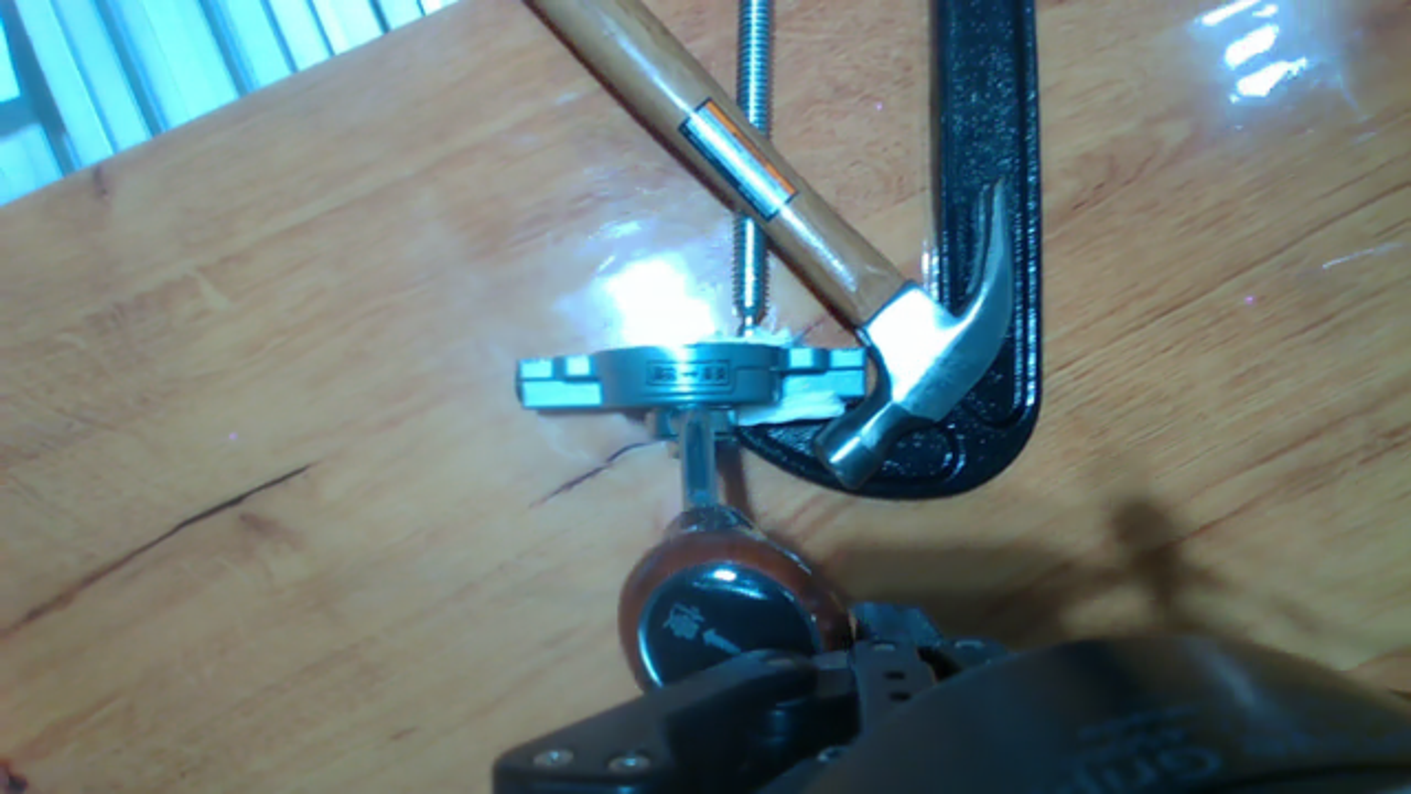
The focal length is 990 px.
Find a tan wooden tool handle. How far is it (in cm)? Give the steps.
Location: (614, 34)
Edge pixels: (693, 164), (741, 116)
Size in the image = sqrt((741 - 693)**2 + (164 - 116)**2) = 68 px
Actual size ~ 2.8 cm
Distance = focal length * actual size / size in the image = 990 * 2.8 / 68 = 40.8 cm
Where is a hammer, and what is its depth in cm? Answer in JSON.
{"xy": [933, 349], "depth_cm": 40.7}
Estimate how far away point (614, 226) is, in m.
0.456
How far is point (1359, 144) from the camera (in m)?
0.453
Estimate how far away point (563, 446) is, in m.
0.454
